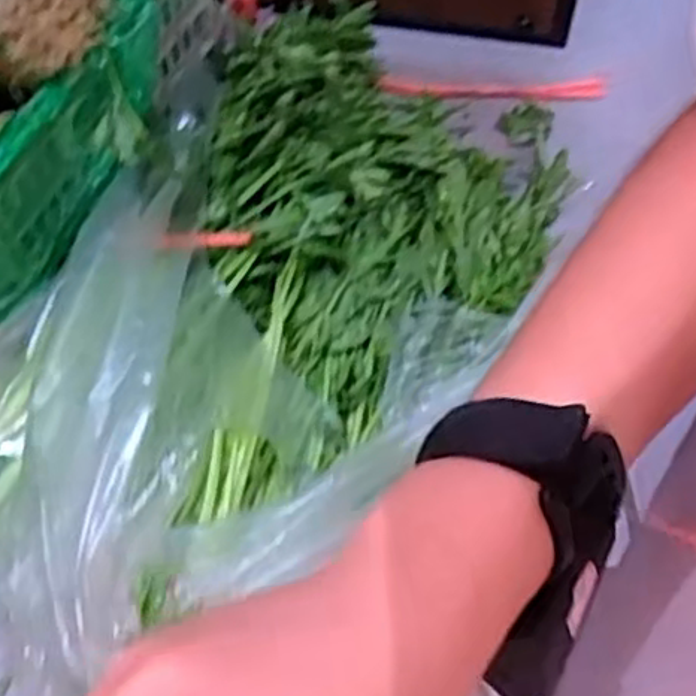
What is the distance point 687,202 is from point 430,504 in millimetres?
143

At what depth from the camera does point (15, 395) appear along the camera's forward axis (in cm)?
74.2

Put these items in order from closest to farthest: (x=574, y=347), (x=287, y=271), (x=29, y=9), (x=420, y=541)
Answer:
(x=420, y=541) < (x=574, y=347) < (x=29, y=9) < (x=287, y=271)

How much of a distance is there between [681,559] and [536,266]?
1.741 ft

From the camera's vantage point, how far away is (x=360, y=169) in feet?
2.733

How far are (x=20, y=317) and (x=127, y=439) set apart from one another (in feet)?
0.738

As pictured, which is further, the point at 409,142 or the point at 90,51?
the point at 409,142

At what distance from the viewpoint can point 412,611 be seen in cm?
23.5

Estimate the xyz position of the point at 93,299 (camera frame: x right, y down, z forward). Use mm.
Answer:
(-187, -36, 702)

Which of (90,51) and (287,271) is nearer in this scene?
(90,51)

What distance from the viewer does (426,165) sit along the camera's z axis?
2.943ft

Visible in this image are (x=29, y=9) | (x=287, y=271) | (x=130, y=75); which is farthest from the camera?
(x=287, y=271)

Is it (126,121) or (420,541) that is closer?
(420,541)

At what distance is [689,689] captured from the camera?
318 millimetres

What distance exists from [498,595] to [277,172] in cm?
64.2

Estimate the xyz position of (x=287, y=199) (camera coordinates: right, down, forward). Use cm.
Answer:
(-5.3, -13.4, 83.5)

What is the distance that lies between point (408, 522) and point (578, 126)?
2.661ft

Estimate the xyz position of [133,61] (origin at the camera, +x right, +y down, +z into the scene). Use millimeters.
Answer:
(-169, -227, 747)

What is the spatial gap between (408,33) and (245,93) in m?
0.218

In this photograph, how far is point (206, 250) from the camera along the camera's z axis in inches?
31.47

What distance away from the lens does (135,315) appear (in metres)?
0.698

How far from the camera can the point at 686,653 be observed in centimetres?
32.8

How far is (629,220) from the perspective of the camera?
32.5cm
